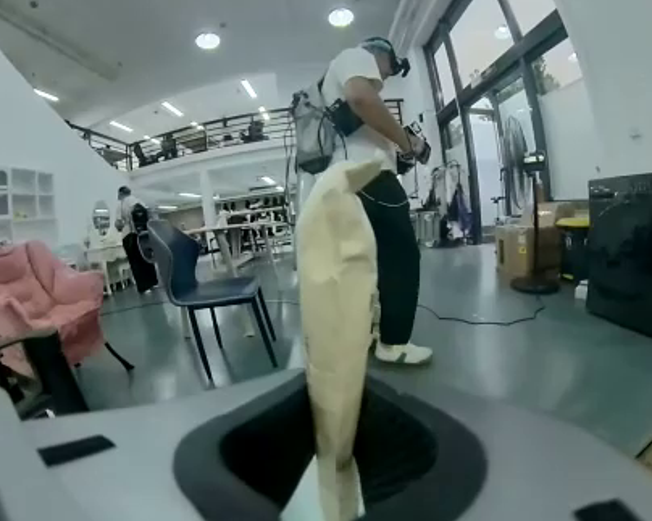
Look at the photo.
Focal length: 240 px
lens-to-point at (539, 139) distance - 2.08 m
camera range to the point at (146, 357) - 1.32 m
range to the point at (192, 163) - 5.40 m
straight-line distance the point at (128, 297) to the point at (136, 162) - 5.12 m
